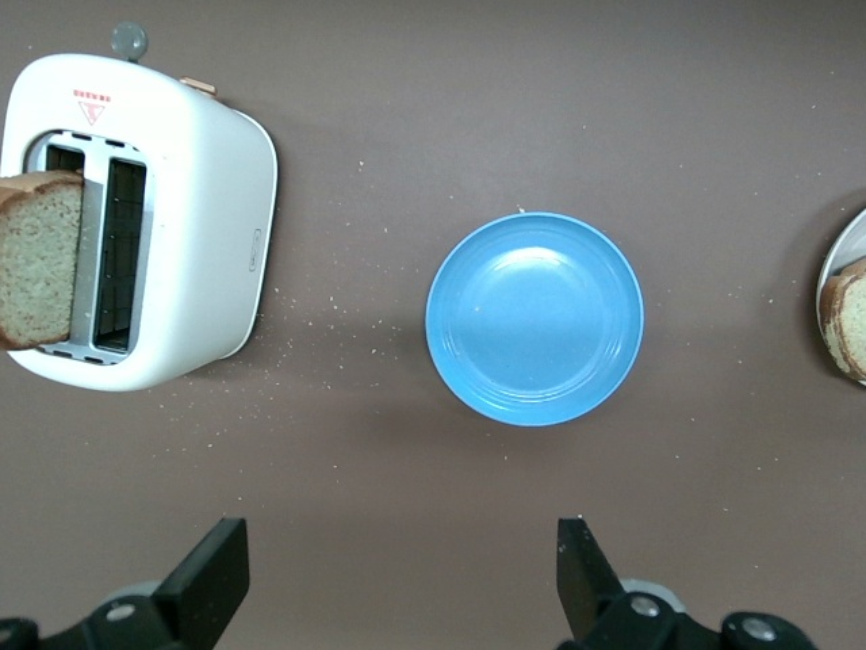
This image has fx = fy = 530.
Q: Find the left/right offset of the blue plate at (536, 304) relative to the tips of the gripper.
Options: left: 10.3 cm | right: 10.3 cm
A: right: 10.3 cm
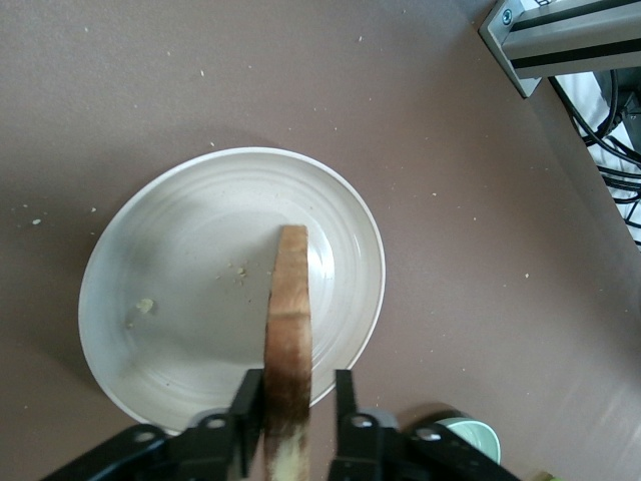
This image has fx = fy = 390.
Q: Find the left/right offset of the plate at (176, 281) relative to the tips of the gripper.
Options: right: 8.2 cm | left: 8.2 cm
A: left: 8.2 cm
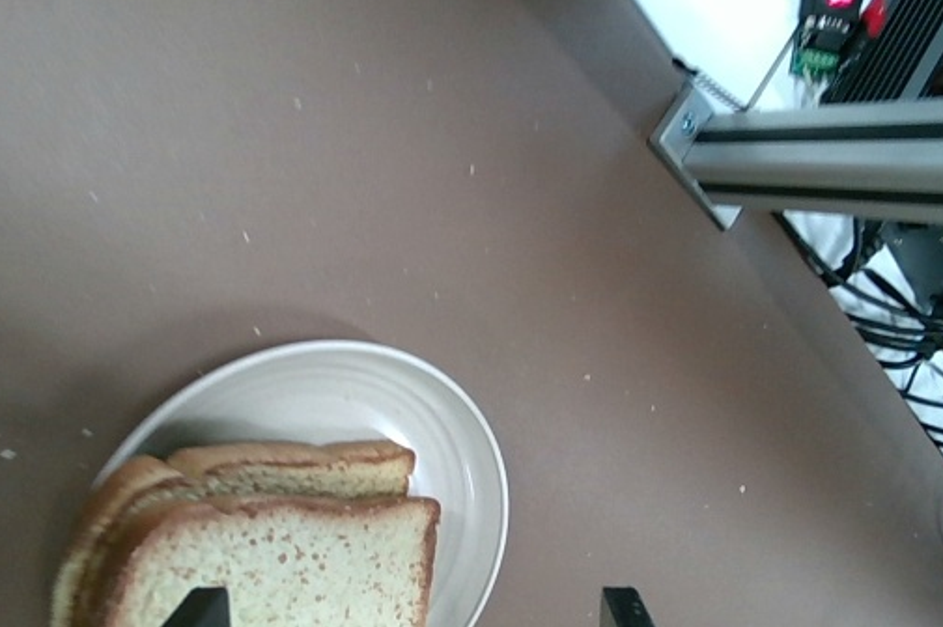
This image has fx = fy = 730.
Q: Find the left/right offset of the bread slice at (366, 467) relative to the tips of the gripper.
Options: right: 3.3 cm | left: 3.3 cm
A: left: 3.3 cm
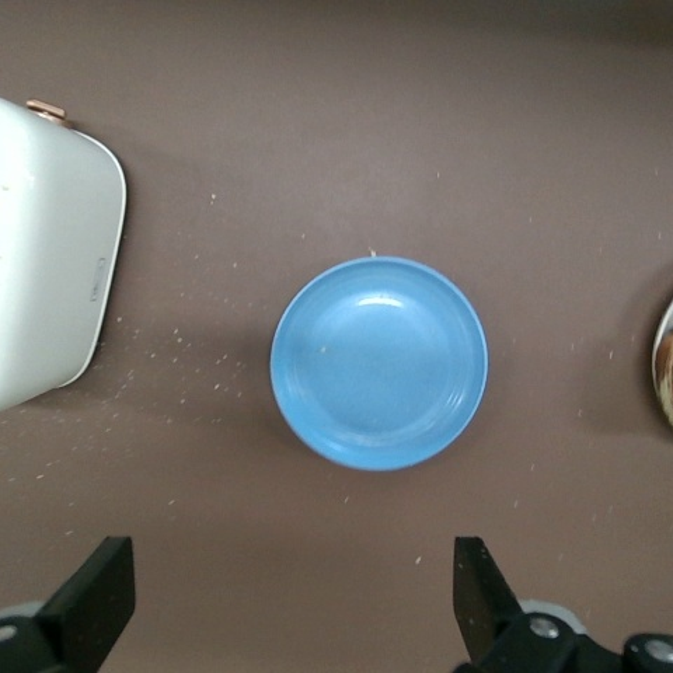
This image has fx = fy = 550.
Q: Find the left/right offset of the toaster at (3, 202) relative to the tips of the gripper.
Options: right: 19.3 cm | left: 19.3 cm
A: left: 19.3 cm
